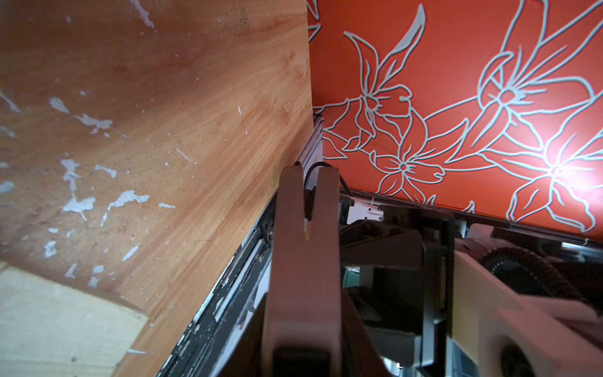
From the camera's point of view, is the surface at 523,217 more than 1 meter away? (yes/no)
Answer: No.
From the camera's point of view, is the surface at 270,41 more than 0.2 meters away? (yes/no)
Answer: Yes.
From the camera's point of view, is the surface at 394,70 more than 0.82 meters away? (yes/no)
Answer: No.
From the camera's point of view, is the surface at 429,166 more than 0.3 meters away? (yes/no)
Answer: Yes.
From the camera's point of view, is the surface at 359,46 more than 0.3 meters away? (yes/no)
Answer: Yes.
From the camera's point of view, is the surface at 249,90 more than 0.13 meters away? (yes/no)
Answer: Yes.
